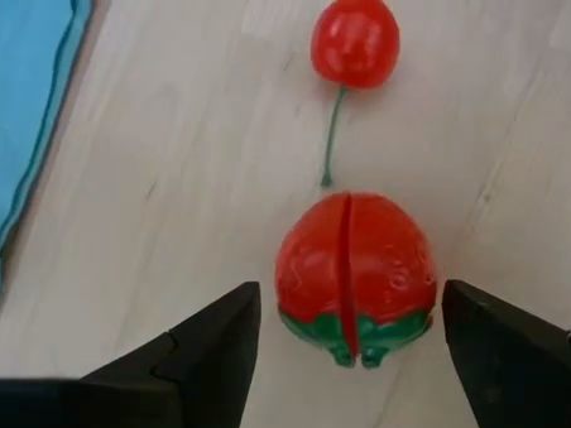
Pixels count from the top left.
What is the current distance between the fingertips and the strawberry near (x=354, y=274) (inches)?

Something like 0.7 in.

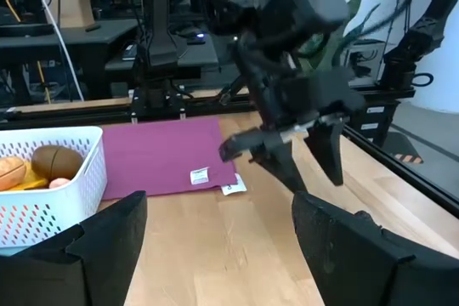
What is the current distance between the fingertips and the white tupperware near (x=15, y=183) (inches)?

Something like 12.5 in.

